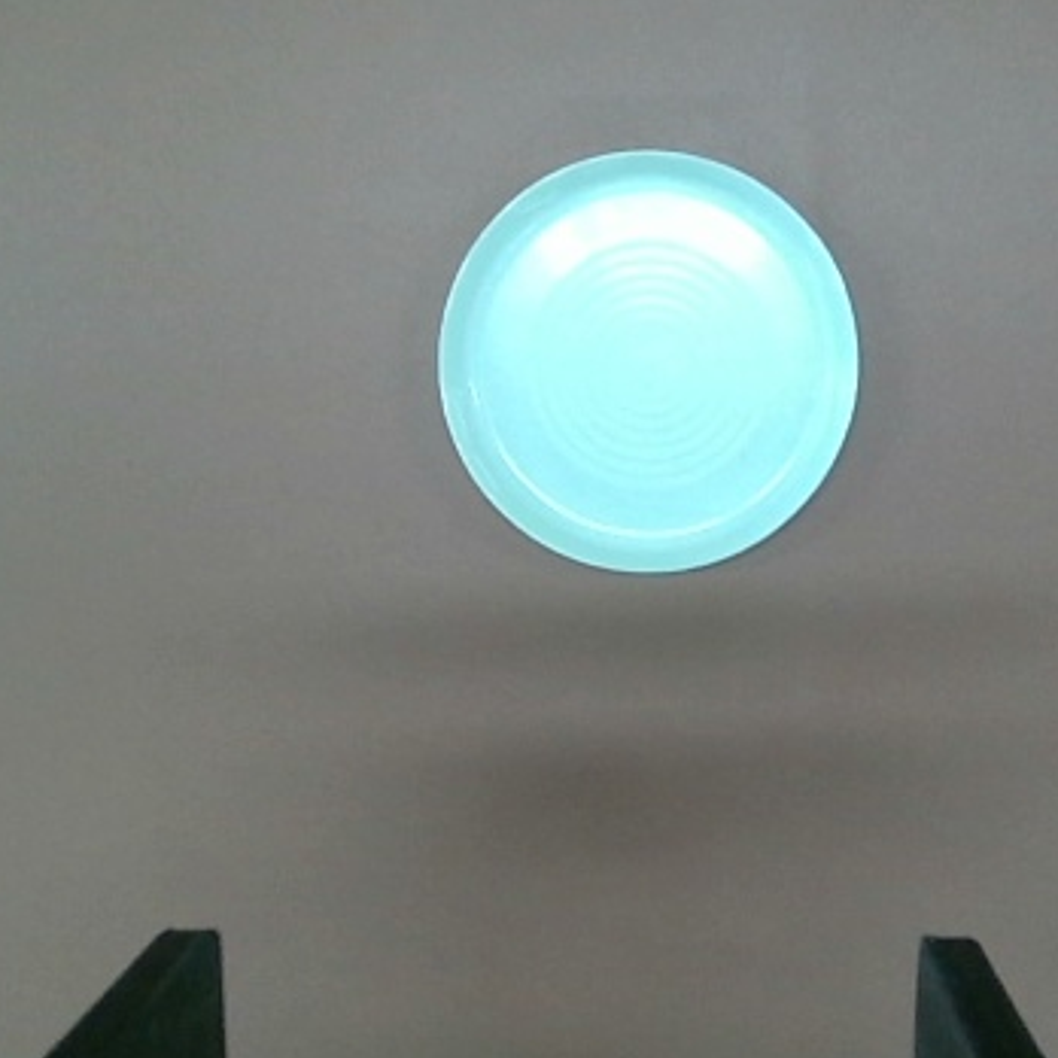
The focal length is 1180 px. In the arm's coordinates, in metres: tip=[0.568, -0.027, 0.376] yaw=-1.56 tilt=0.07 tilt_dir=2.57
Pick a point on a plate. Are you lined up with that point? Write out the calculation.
Plate: pixel (649, 366)
Spot straight below the gripper: (659, 530)
Error right in the image: about -0.003 m
Error up in the image: about 0.074 m
Image right, in the arm's axes = (cos(yaw), sin(yaw)) = (cos(-1.56), sin(-1.56)) = (0.011, -1.000)
Image up, in the arm's axes = (-sin(yaw), cos(yaw)) = (1.000, 0.011)
Move = error right * image right + error up * image up = -0.003 * (0.011, -1.000) + 0.074 * (1.000, 0.011) = (0.074, 0.004) m
Target = tip + move = (0.568, -0.027) + (0.074, 0.004) = (0.642, -0.023) m
Length of the move = sqrt(0.074^2 + 0.004^2) = 0.074 m
Lined up (within 0.02 m)? 0.074 >= 0.02, so no
